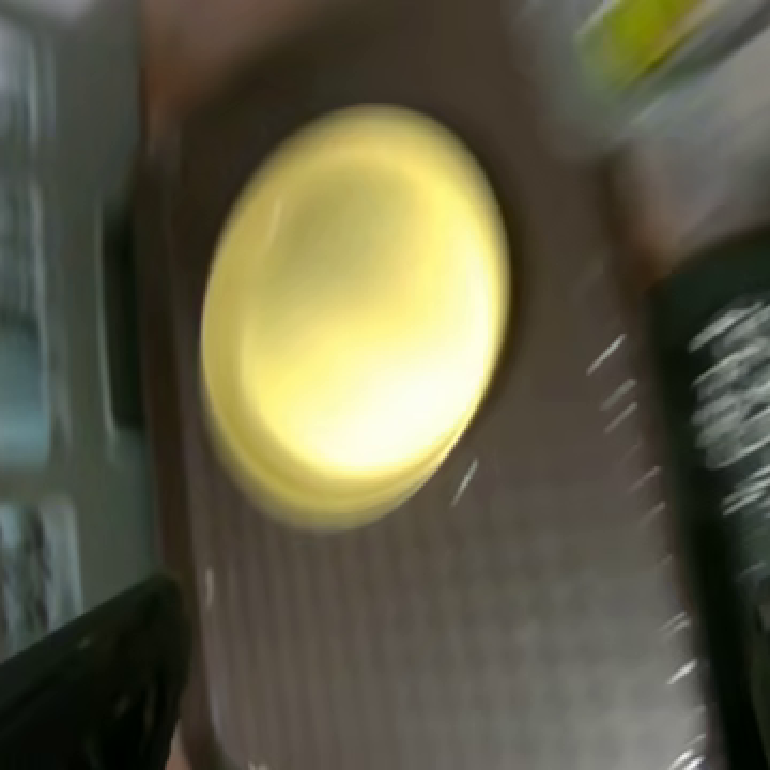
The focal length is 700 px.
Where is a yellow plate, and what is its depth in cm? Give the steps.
Pixel: (360, 274)
Edges: (312, 524), (396, 107)
Size in pixels = sqrt((396 - 312)^2 + (524 - 107)^2) = 425 px
Real size: about 21.0 cm
Distance = focal length * real size / size in pixels = 700 * 21.0 / 425 = 34.6 cm
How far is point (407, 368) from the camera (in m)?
0.324
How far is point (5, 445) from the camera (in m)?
0.356
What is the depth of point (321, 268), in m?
0.355
